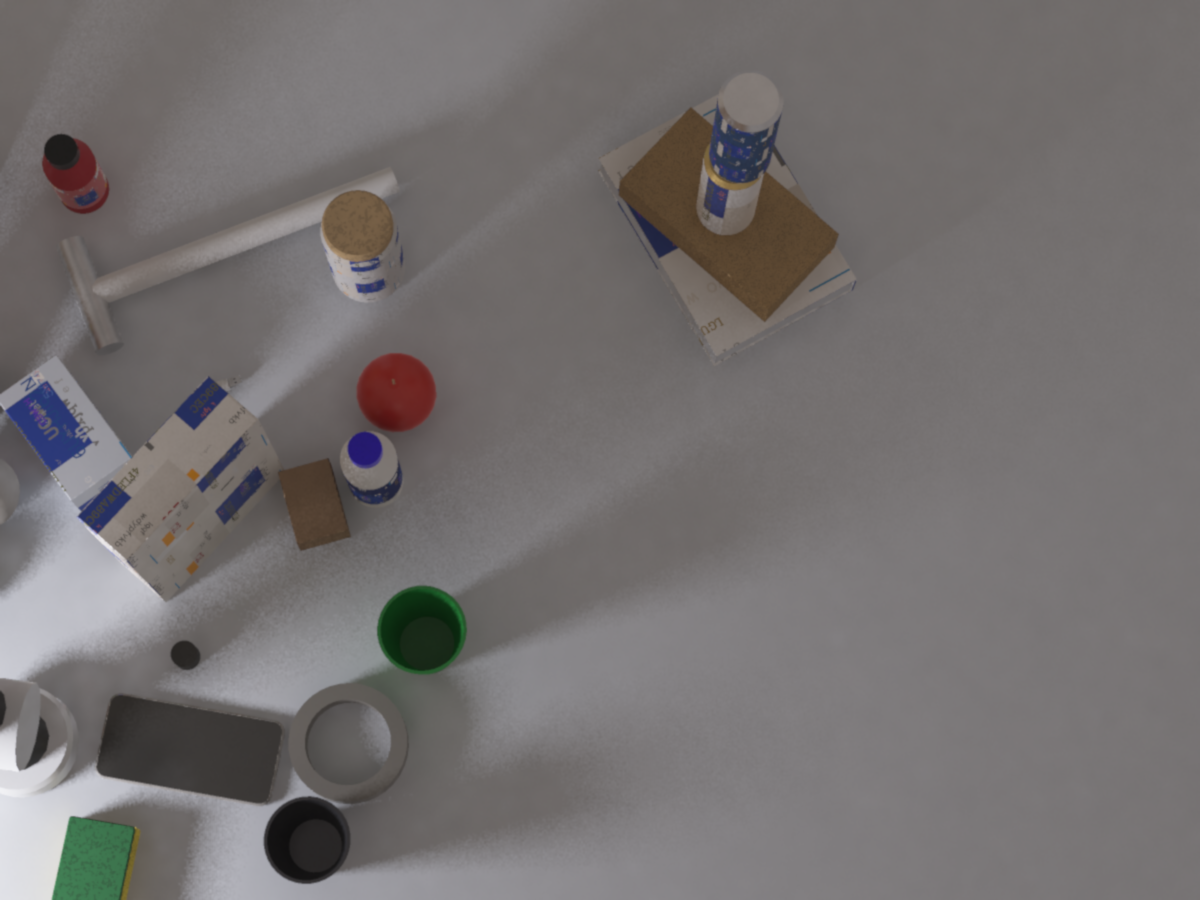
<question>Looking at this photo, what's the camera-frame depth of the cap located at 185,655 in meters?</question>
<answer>It's roughly 2.22 m from the lens.</answer>
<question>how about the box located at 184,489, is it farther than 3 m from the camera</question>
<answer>No</answer>
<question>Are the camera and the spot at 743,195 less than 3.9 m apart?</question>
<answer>Yes</answer>
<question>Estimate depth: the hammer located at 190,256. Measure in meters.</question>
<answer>That's 2.30 m.</answer>
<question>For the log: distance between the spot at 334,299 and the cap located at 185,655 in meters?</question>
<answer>Around 0.36 m, point to point.</answer>
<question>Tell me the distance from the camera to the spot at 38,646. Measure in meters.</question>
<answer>It's roughly 2.24 m from the lens.</answer>
